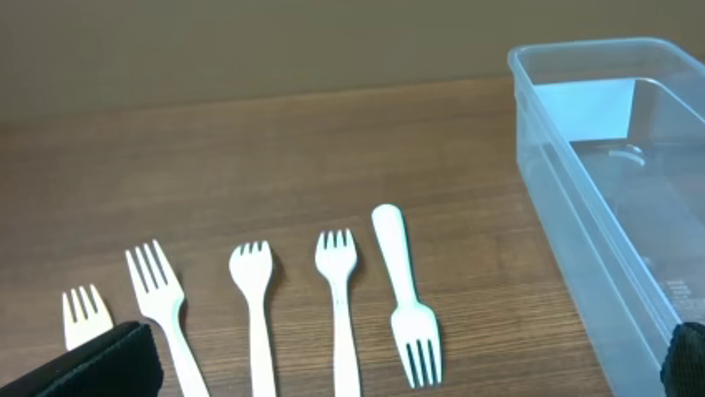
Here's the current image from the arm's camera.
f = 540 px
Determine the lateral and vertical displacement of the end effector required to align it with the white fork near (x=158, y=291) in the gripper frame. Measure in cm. 17.0 centimeters to the left / 16.3 centimeters down
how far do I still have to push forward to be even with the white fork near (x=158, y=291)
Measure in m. 0.209 meters
